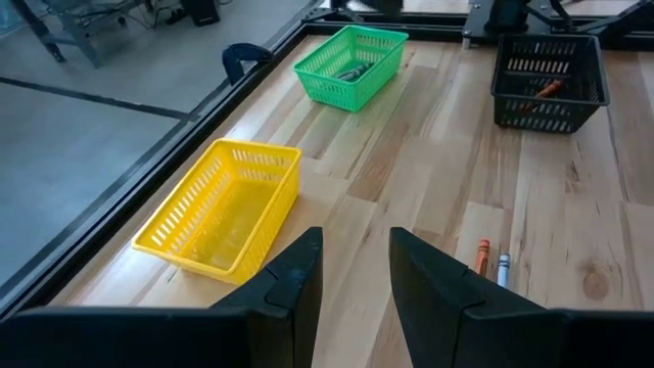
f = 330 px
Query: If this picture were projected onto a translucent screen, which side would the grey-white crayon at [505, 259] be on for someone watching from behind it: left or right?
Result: Left.
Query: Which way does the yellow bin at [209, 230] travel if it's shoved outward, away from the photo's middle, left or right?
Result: Left.
